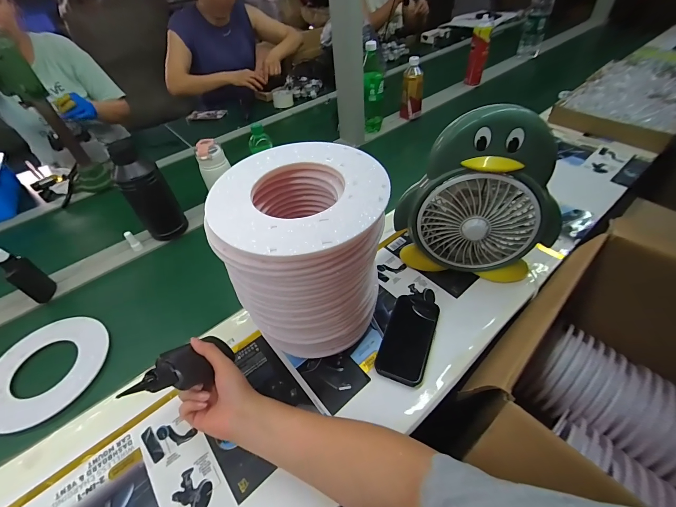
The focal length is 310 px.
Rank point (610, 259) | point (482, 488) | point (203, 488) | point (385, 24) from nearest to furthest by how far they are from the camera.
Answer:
point (482, 488) → point (203, 488) → point (610, 259) → point (385, 24)

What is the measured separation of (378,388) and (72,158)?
1.069m

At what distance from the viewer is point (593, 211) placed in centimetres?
81.4

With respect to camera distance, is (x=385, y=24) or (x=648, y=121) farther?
(x=385, y=24)

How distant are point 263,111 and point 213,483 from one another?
1.274 m

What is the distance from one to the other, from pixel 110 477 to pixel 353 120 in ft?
3.234

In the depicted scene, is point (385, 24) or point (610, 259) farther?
point (385, 24)

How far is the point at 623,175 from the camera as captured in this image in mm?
906

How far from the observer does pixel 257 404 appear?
1.237 feet

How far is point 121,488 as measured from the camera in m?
0.403

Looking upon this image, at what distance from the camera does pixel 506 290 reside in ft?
1.900

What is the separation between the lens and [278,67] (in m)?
1.338

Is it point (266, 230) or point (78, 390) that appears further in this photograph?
point (78, 390)

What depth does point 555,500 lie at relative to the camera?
24.4cm

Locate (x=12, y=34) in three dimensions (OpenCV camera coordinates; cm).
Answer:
(-99.4, -66.9, 94.0)

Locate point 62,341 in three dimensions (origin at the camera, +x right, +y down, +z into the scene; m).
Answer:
(-0.497, 0.159, 0.555)

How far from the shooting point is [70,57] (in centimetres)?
106.3

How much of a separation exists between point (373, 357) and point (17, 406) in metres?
0.568

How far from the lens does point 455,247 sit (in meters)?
0.575

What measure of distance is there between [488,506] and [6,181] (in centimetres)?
131.1

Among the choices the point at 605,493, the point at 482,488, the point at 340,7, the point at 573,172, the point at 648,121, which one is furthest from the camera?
the point at 648,121

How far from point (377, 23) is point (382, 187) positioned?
210.0 centimetres

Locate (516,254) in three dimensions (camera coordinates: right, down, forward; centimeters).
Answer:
(31.5, 0.1, 54.3)
